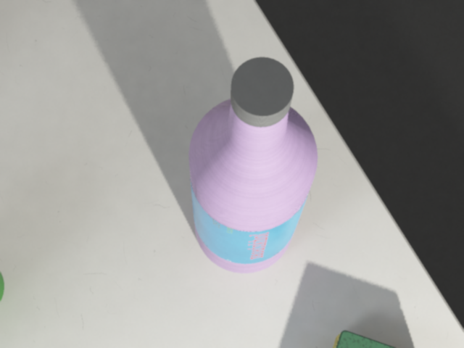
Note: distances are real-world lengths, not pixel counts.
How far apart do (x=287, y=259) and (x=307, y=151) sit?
0.675ft

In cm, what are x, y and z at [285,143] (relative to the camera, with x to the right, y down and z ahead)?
(2.9, -1.6, 53.0)

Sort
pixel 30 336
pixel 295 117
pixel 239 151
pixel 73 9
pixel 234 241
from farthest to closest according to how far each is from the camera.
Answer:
pixel 73 9 → pixel 30 336 → pixel 234 241 → pixel 295 117 → pixel 239 151

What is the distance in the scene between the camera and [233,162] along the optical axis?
21.04 inches

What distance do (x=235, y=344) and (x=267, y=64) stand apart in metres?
0.318

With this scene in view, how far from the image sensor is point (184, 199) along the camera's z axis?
762 millimetres

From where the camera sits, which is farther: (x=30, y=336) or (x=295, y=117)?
(x=30, y=336)

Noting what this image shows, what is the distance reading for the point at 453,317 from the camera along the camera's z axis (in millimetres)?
741

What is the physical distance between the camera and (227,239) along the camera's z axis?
639 mm

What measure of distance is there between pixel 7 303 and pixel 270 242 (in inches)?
8.65

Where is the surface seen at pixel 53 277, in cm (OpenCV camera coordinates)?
(-13.5, 7.8, 74.4)

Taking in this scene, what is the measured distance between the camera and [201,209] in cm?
61.1

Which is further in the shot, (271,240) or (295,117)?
(271,240)

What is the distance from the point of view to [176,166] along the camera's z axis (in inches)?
30.28

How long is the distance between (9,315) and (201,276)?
147 millimetres

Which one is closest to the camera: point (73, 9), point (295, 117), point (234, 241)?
point (295, 117)

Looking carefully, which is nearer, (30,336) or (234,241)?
(234,241)

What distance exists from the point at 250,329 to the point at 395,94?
1.101 meters

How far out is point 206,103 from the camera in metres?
0.783

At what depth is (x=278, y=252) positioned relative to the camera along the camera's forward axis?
2.323ft

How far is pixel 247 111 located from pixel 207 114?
116mm

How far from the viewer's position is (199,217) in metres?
0.648

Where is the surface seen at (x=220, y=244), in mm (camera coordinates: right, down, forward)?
(-8, 48, 665)
